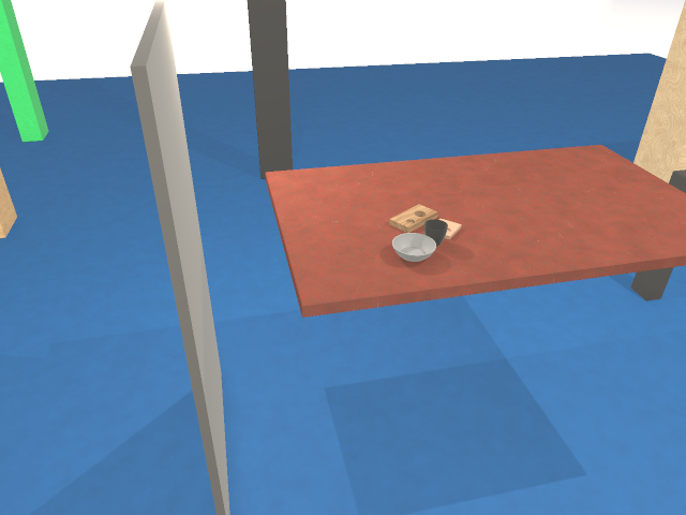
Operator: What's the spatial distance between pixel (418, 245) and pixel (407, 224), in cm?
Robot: 7.8
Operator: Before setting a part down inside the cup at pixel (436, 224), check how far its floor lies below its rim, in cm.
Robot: 4.2
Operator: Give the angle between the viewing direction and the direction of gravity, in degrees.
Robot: 57
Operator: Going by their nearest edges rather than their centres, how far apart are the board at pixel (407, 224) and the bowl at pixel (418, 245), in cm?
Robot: 4.7
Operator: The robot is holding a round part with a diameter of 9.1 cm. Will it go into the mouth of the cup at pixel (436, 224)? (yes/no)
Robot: no
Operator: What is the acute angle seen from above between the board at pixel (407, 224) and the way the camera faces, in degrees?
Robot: 45
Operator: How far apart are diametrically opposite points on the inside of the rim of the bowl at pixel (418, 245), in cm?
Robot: 8.8
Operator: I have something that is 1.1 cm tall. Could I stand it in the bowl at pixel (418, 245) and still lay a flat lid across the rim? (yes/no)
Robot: yes
